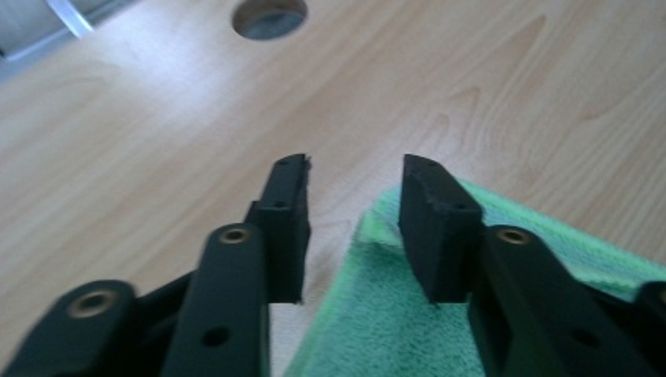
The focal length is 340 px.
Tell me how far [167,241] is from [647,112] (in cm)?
23.2

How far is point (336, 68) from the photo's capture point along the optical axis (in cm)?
18.9

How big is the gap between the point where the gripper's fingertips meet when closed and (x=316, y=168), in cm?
5.3

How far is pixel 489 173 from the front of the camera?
6.03 inches

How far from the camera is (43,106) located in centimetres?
19.3

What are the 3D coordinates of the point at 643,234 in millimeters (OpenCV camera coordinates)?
(125, 19, 136)

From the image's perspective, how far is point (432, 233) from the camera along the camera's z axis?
0.08 metres

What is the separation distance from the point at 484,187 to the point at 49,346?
149mm

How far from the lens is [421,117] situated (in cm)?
17.0

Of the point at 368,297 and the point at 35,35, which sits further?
the point at 35,35

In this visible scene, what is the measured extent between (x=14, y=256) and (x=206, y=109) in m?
0.11

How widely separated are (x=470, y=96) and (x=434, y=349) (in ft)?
0.41

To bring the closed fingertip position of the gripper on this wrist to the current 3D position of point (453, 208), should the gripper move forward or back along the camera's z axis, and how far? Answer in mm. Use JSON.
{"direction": "back", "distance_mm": 36}

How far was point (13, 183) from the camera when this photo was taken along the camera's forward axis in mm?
170

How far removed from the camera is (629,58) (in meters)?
0.18

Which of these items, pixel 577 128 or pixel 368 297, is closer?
pixel 368 297

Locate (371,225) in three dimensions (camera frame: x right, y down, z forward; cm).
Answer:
(1.5, 1.4, 13.0)

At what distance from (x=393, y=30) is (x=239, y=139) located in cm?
11.0

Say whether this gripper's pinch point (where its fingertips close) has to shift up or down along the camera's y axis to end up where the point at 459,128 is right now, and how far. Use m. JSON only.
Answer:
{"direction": "up", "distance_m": 0.037}

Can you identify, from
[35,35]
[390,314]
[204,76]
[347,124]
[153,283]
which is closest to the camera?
[390,314]

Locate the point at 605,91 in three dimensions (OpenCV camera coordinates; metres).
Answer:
(0.136, -0.049, 0.169)

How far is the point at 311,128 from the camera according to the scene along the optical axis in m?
0.17

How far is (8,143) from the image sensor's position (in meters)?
0.18

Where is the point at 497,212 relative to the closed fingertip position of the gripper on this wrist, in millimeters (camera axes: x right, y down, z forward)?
(56, 2, 22)

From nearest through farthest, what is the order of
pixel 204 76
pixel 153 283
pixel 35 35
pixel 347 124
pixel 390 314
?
1. pixel 390 314
2. pixel 153 283
3. pixel 347 124
4. pixel 204 76
5. pixel 35 35

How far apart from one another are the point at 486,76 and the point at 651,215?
0.10m
